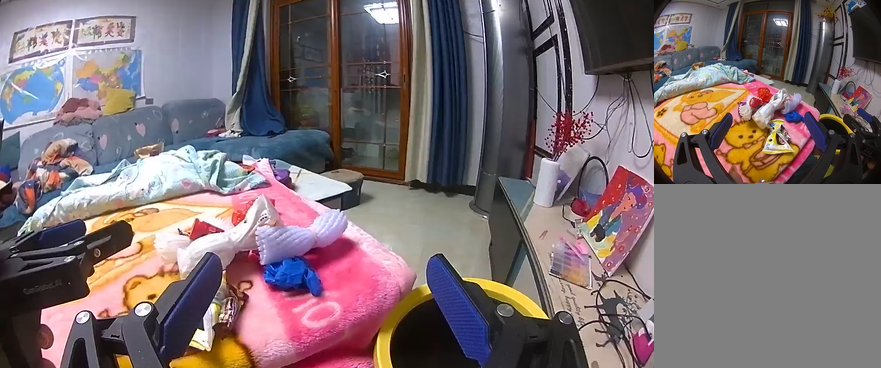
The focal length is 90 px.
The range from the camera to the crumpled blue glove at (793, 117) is 0.28 m.
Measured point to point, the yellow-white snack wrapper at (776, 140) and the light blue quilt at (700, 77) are 0.54 m apart.
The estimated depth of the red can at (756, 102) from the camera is 0.28 m.
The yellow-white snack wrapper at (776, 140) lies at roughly 0.19 m from the camera.
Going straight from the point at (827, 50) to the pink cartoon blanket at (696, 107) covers 2.21 m.
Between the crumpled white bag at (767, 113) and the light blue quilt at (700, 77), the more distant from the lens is the light blue quilt.
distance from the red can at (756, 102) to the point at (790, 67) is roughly 2.03 m
